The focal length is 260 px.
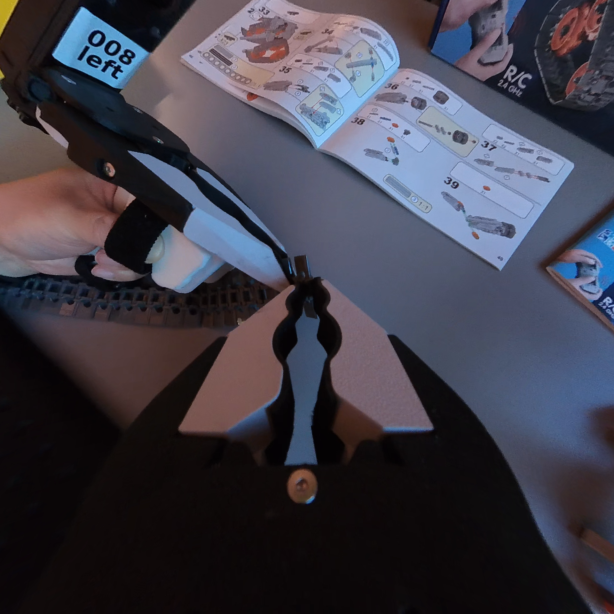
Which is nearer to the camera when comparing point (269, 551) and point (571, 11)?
point (269, 551)

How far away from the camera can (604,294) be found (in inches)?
7.43

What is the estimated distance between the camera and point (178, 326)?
19.8 centimetres

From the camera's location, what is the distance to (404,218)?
0.214 m

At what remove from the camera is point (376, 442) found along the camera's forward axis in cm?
6.1

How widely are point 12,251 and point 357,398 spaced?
213 millimetres

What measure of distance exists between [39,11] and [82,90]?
31mm

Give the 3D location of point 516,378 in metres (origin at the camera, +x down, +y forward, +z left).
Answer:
(0.050, 0.180, -0.147)

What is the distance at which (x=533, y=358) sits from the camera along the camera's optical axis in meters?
0.183

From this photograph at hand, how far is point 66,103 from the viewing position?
119 millimetres

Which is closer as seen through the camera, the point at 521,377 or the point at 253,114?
the point at 521,377

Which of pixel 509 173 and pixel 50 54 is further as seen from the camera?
pixel 509 173

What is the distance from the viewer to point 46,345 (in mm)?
196

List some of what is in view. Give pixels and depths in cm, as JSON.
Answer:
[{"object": "grey table", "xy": [432, 332], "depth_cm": 19.0}]

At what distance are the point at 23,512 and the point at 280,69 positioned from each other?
38.2 cm

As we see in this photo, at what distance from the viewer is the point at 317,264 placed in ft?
0.678

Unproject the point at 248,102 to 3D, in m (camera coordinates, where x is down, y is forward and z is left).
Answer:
(-0.195, 0.247, 0.056)

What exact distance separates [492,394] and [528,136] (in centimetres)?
23.0
